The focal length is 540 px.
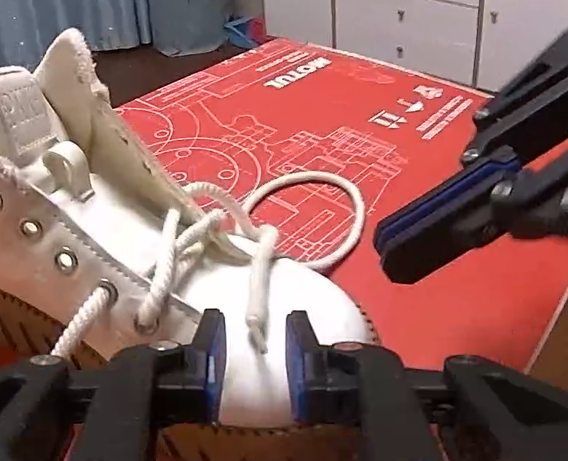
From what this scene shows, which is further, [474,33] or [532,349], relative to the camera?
[474,33]

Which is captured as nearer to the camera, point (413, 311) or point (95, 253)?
point (95, 253)

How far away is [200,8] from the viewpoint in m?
2.435

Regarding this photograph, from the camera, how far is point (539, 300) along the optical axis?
0.903ft

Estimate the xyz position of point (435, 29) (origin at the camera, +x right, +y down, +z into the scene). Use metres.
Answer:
(0.541, -0.699, 1.769)

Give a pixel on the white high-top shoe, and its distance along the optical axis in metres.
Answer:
(94, 207), 0.191 metres

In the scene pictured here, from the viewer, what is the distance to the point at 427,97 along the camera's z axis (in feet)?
1.548

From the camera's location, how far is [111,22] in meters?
2.474

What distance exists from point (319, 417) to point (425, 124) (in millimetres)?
364

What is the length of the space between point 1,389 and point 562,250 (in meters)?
0.315

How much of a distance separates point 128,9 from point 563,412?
2.763m

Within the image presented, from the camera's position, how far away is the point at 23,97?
0.184m

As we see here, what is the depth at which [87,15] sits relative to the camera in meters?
2.406

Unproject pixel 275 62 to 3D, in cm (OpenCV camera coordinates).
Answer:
(-0.8, -17.6, 54.9)

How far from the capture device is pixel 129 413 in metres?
0.076

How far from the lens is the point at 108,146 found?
20.4 cm

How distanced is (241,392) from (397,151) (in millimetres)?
275

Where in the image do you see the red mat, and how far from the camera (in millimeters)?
[414, 119], 440 millimeters

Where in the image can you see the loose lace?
[269,229]

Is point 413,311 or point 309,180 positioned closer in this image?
point 413,311
